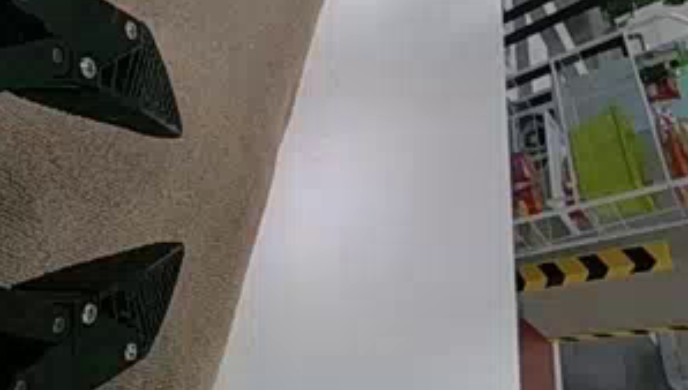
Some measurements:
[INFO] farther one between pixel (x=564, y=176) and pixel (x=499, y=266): pixel (x=564, y=176)
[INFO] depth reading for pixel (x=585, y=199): 1.69 metres
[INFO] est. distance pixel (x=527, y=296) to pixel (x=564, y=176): 0.68 metres
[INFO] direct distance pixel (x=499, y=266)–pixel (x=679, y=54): 1.68 metres
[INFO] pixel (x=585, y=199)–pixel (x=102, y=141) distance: 1.72 metres
